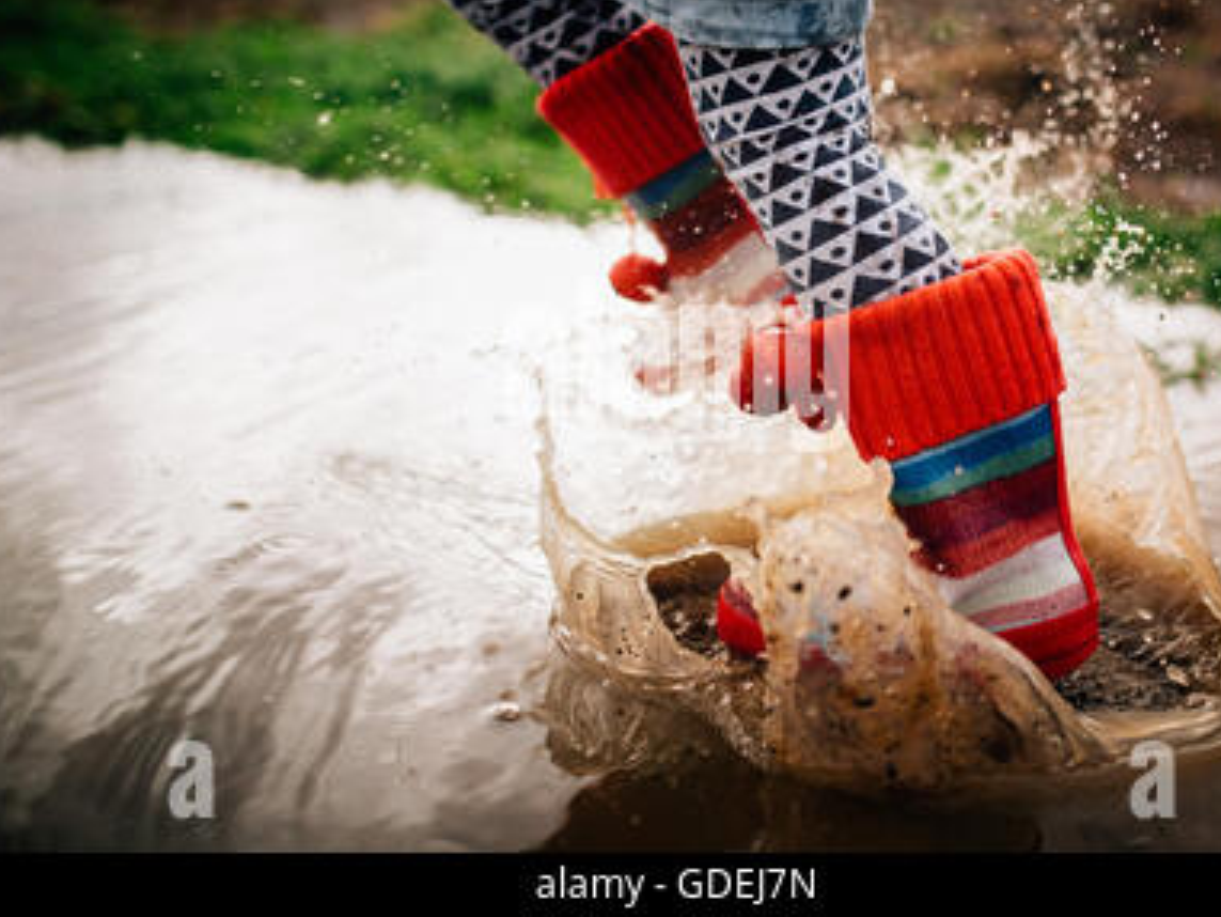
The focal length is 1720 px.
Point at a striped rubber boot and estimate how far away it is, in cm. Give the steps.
Pixel: (953, 447)
Opposite edges: (879, 302), (1062, 674)
Span in pixels = √((1062 − 879)² + (674 − 302)²) = 415 px
Actual span ≈ 22.0 cm
Distance from the camera = focal length × actual span ÷ span in pixels = 1720 × 22.0 ÷ 415 = 91.2 cm
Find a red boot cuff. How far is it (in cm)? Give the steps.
Pixel: (946, 357)
Opposite edges: (847, 408), (1046, 306)
Span in pixels = √((1046 − 847)² + (408 − 306)²) = 224 px
Actual span ≈ 11.7 cm
Distance from the camera = focal length × actual span ÷ span in pixels = 1720 × 11.7 ÷ 224 = 89.8 cm
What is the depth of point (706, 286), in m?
1.10
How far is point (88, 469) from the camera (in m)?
1.24
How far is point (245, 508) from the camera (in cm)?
119.3
